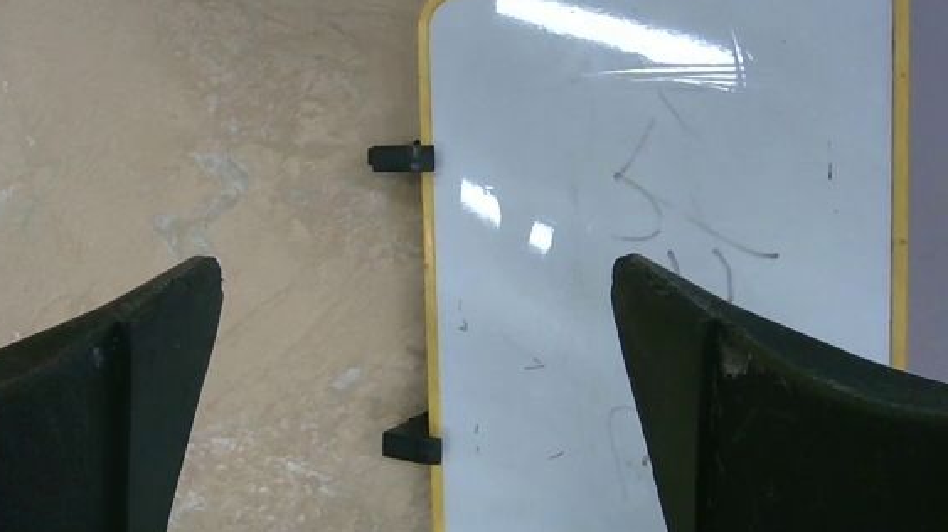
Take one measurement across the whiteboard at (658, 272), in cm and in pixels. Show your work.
Real size ≈ 21.1 cm
Edges: (427, 279), (905, 265)
Size in the image = √((905 − 427)² + (279 − 265)²) = 478 px
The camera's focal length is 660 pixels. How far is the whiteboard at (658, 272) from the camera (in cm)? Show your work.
Distance = focal length × real size / size in the image = 660 × 21.1 / 478 = 29.1 cm
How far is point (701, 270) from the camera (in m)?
0.30
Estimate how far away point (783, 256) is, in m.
0.29
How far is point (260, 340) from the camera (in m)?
0.34
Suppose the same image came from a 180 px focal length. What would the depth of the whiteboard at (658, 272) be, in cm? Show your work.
Distance = focal length × real size / size in the image = 180 × 21.1 / 478 = 7.9 cm
